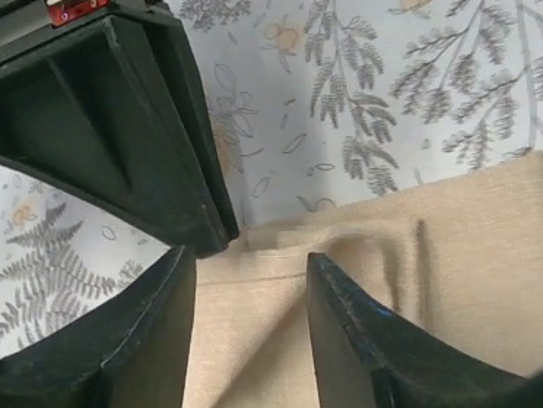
From where this photo was taken, how far away is the spot at (205, 234)? Report lengths in centimeters.
Around 18.8 cm.
How far off is the spot at (355, 405) from whoever took this picture? Report lengths in centimeters.
Around 7.3 cm.
What's the distance to the spot at (534, 120) from the camera position? Report lengths in centimeters.
Around 21.1 cm.
What distance is the spot at (206, 382) from the camera at? Report lengths in centimeters.
Around 23.3 cm.
Give an estimate of the distance between the spot at (495, 331) and the spot at (206, 382). Report lengths in centimeters.
Around 11.3 cm.
Depth of the spot at (89, 227) from the viewer? Report lengths in centimeters.
Around 30.4 cm.
